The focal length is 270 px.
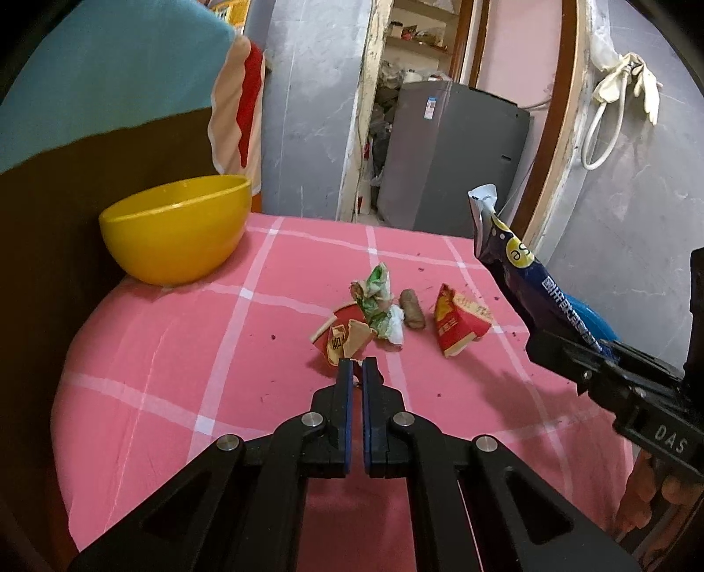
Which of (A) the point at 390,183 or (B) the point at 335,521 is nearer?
(B) the point at 335,521

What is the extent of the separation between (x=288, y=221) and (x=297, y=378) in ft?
0.674

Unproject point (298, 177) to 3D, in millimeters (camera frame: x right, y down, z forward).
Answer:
(-136, -298, 622)

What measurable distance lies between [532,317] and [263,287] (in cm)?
18.4

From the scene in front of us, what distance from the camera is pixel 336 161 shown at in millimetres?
610

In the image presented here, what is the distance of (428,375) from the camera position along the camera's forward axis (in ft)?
0.549

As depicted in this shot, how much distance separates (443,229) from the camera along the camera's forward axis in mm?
1201

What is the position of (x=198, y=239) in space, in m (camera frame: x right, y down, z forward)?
(-0.105, -0.039, 0.158)

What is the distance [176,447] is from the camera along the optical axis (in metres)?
0.094

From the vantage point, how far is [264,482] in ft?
0.166

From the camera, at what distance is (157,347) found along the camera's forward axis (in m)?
0.127

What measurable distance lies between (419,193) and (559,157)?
0.629 meters

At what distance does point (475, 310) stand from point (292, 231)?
0.198 m

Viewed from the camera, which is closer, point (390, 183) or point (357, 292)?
point (357, 292)

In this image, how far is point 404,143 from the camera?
1167 millimetres

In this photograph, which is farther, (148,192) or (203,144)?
(203,144)

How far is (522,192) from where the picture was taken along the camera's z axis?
1.009 metres
